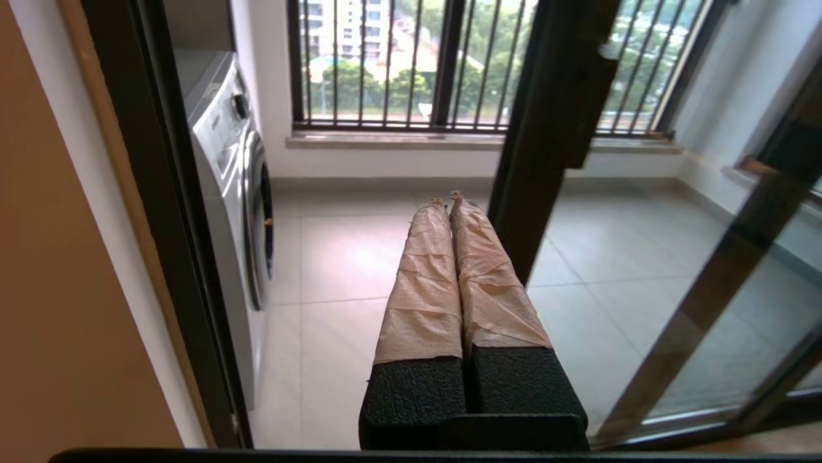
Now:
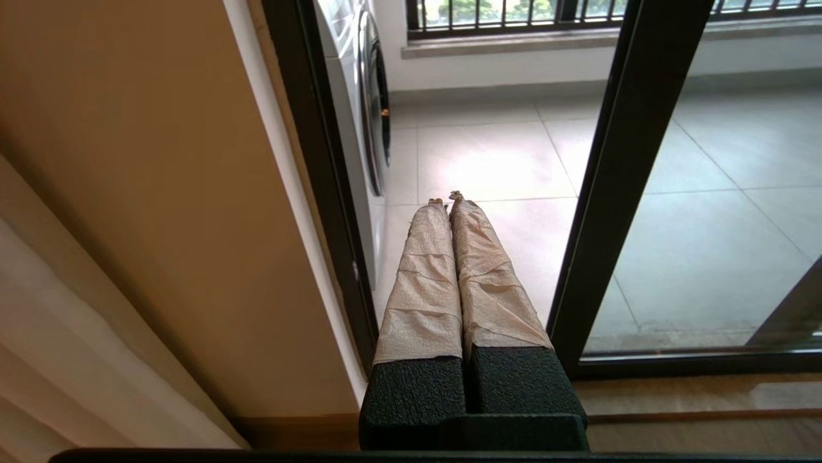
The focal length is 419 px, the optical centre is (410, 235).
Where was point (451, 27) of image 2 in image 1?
[335, 122]
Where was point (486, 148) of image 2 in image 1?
[369, 240]
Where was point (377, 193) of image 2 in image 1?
[257, 306]
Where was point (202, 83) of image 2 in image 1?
[64, 302]
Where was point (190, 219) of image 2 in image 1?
[29, 424]
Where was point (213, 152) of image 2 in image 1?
[71, 361]
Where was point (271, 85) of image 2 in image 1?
[148, 279]
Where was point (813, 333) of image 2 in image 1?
[642, 421]
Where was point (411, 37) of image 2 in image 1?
[296, 128]
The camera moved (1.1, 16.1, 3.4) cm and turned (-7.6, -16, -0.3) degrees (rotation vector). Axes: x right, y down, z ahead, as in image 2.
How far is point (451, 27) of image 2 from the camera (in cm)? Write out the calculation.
Match in image 1: (335, 122)
Lens distortion: small
Without the rotation = (335, 122) rotated by (7.6, 16, 0.3) degrees = (453, 61)
Parallax in y = 61 − 27 = 34 px
Pixels from centre = 61 − 235 = -174 px
Depth = (focal length × move down − pixels from centre × move ahead) / parallax = (419 × 16.1 − (-174) × 3.4) / 34 = (6745.9 − (-591.6)) / 34 = 7337.5 / 34 = 215.8 cm
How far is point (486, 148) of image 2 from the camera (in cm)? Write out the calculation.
Match in image 1: (369, 240)
Lens distortion: small
Without the rotation = (369, 240) rotated by (7.6, 16, 0.3) degrees = (487, 184)
Parallax in y = 184 − 148 = 36 px
Pixels from centre = 184 − 235 = -51 px
Depth = (focal length × move down − pixels from centre × move ahead) / parallax = (419 × 16.1 − (-51) × 3.4) / 36 = (6745.9 − (-173.4)) / 36 = 6919.3 / 36 = 192.2 cm
